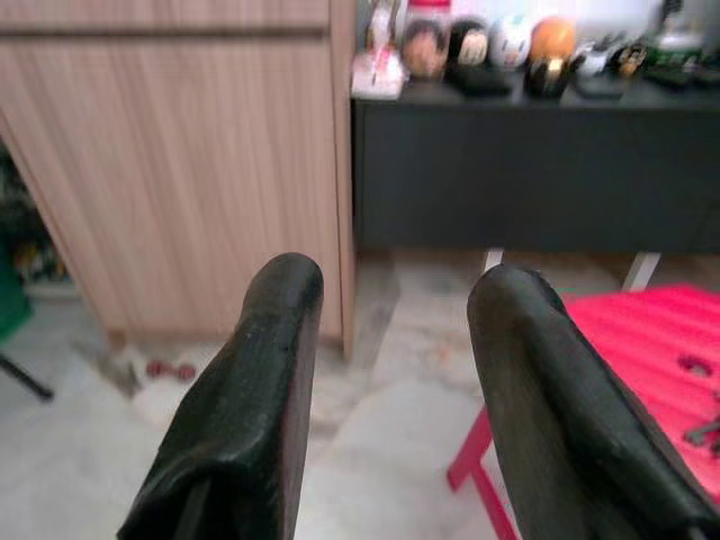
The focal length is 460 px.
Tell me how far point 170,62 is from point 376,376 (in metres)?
0.737

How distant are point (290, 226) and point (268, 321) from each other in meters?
0.783

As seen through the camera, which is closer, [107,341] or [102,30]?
[102,30]

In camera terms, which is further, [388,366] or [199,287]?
[388,366]

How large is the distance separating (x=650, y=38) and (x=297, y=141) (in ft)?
3.252

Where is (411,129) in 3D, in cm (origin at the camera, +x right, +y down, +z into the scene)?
(9.9, -27.8, 89.6)

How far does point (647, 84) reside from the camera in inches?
38.62

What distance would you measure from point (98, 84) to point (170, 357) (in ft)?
2.044

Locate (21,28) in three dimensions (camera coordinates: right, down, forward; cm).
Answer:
(-48.6, -34.9, 65.3)

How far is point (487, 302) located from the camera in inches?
3.91

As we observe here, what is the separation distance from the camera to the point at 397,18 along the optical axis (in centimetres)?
103.4

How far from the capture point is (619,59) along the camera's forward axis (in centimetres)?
107.0

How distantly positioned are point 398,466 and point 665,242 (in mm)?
780

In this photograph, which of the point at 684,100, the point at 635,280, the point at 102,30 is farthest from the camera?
the point at 635,280

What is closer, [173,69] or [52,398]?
[173,69]

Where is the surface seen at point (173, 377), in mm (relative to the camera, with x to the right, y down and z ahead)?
(-423, 241, 1029)

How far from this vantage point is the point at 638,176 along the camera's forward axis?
93.6 cm

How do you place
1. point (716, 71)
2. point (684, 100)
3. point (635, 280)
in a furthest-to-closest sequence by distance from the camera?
1. point (635, 280)
2. point (716, 71)
3. point (684, 100)

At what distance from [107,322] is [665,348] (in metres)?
1.040

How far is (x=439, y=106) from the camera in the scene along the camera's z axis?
34.17 inches

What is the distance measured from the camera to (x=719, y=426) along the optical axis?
0.418m

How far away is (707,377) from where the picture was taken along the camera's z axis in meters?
0.479

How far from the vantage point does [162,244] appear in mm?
880
